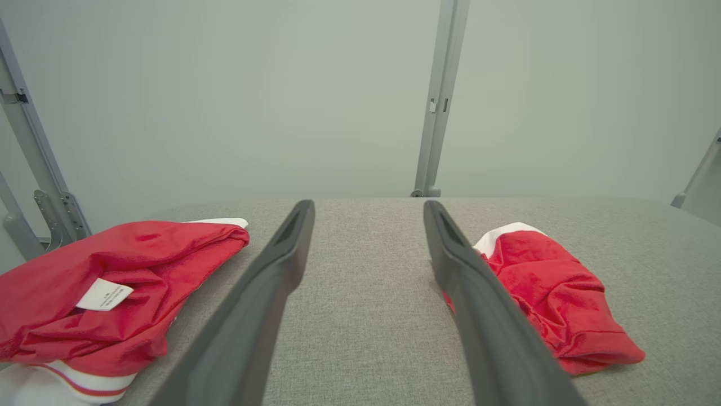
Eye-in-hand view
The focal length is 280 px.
Query: From where this photo was taken, how far away is the garment near column 555, row 296? Use millimeters. Return JSON.
Result: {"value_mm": 245}
Query: how far away is the spot at pixel column 250, row 182 from the camera in this shot
Use millimeters. Return JSON.
Result: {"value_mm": 753}
Query: Checking: how far is the garment near column 555, row 296 from the spot at pixel column 111, row 132? Use millimeters. Return JSON.
Result: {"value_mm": 923}
Query: 300 mm: is the spot at pixel column 560, row 17 farther than that from the camera? Return JSON.
Result: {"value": true}
Query: Can you tell how far the spot at pixel column 331, row 327 is from the camera? Use millimeters. Return JSON.
Result: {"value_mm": 252}
Query: Check the photo: how much farther is the spot at pixel column 111, row 132 than the spot at pixel column 255, row 386? Use millimeters. Return JSON.
Result: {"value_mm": 596}
Query: Estimate the camera's range to the spot at pixel column 565, row 95. Use millimeters. Return JSON.
Result: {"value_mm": 741}
